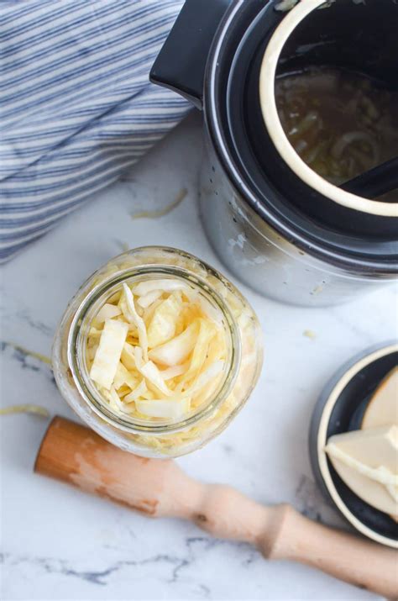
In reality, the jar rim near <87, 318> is 3.3 in wide.
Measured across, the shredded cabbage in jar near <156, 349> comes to 2.8 in.
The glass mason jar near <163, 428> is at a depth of 19.8 in.
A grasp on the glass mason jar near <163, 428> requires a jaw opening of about 3.9 in.
